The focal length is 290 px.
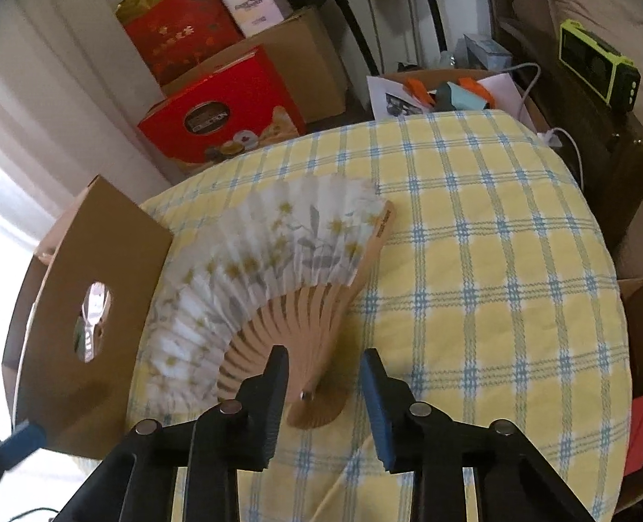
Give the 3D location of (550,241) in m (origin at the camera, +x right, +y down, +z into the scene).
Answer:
(0.149, -0.016, 0.142)

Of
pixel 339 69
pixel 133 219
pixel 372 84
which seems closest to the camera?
pixel 133 219

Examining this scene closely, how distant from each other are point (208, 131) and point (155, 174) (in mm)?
148

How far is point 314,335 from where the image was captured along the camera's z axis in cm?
15.7

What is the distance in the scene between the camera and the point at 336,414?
0.454ft

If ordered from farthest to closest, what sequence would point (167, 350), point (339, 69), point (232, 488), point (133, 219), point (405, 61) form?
point (405, 61) → point (339, 69) → point (133, 219) → point (167, 350) → point (232, 488)

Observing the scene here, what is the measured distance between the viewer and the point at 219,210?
0.27 m

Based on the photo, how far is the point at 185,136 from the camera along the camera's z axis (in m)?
0.55

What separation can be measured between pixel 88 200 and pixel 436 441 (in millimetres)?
284

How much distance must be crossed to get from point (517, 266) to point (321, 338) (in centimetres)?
12.6

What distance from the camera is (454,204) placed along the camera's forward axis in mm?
181

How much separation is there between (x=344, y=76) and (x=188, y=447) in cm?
84.9

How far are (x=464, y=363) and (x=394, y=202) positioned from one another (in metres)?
0.12

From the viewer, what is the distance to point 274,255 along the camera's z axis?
0.668 ft

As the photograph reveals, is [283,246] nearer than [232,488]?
No

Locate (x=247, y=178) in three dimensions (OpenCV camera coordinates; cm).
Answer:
(-7.6, -8.6, 28.1)

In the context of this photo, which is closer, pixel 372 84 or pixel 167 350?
pixel 167 350

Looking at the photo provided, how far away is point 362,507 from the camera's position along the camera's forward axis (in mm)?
105

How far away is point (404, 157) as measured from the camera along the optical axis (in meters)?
0.22

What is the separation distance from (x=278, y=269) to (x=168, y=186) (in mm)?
499

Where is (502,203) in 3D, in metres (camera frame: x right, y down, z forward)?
(0.126, -0.043, 0.168)

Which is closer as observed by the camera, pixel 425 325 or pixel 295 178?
pixel 425 325

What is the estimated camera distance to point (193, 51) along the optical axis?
17.97 inches
